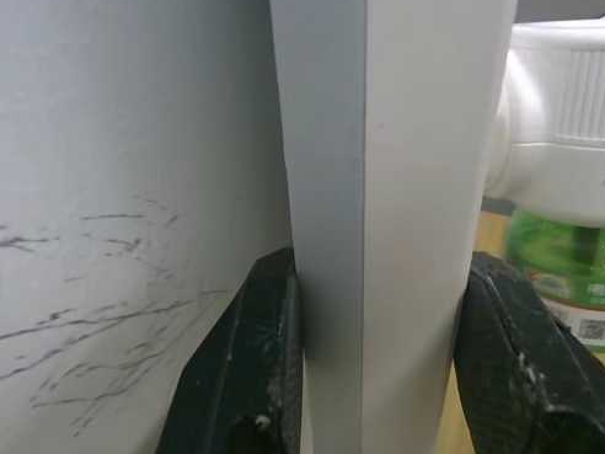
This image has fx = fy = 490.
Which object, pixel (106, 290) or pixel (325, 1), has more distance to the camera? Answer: pixel (106, 290)
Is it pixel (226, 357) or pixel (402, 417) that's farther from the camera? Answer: pixel (402, 417)
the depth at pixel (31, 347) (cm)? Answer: 7.4
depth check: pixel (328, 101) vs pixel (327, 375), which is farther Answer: pixel (327, 375)
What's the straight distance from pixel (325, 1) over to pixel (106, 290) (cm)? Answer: 5.8
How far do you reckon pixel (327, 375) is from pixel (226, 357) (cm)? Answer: 3.0
